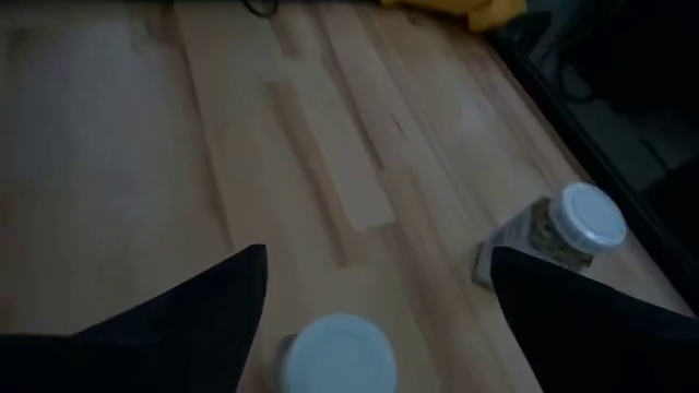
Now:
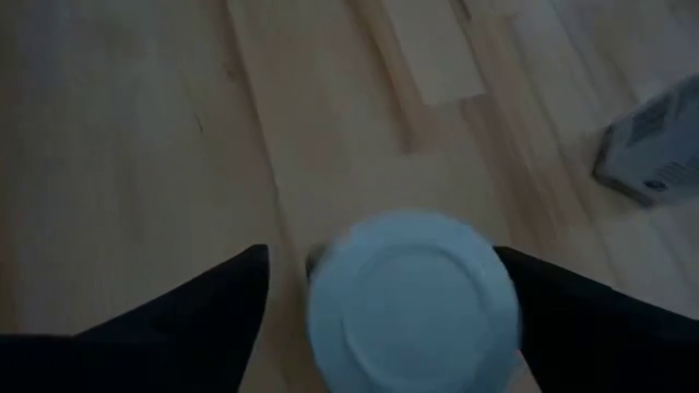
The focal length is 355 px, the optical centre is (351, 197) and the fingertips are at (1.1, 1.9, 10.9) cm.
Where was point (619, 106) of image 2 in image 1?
[486, 228]
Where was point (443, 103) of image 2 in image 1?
[367, 229]
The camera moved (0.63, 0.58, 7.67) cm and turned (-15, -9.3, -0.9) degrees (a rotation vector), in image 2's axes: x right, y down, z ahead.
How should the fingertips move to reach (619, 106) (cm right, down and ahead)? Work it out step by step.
In image 1: (486, 228)
Lens distortion: small
With the camera's turn undone = (486, 228) rotated by (15, 9.3, 0.9) degrees = (559, 136)
Parallax in x = 559 - 619 = -60 px
Pixels from centre = 559 - 351 = 208 px
Depth = (focal length * move right - pixels from centre * move ahead) / parallax = (355 * 0.63 - 208 * 7.67) / (-60) = (223.65 - 1595.36) / (-60) = -1371.71 / (-60) = 22.9 cm
Right of the camera: about 17.5 cm
Down from the camera: about -6.0 cm
From the fingertips = (right, down, depth) - fingertips = (17.5, -6.0, 22.9) - (1.1, 1.9, 10.9) = (16.4, -7.9, 12.0) cm
Between the fingers? no
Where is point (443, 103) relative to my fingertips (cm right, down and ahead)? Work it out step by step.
In image 1: (367, 229)
Lens distortion: small
With the camera's turn undone = (367, 229) rotated by (15, 9.3, 0.9) degrees = (427, 136)
Parallax in y = 136 - 103 = 33 px
Pixels from centre = 136 - 197 = -61 px
Depth = (focal length * move down - pixels from centre * move ahead) / parallax = (355 * 0.58 - (-61) * 7.67) / 33 = (205.9 - (-467.87)) / 33 = 673.77 / 33 = 20.4 cm
Right of the camera = (x - centre x) * depth / focal length = (443 - 351) * 20.4 / 355 = 5.3 cm
Down from the camera = (y - centre y) * depth / focal length = (103 - 197) * 20.4 / 355 = -5.4 cm
From the fingertips = (right, down, depth) - fingertips = (5.3, -5.4, 20.4) - (1.1, 1.9, 10.9) = (4.2, -7.3, 9.5) cm
Between the fingers? no
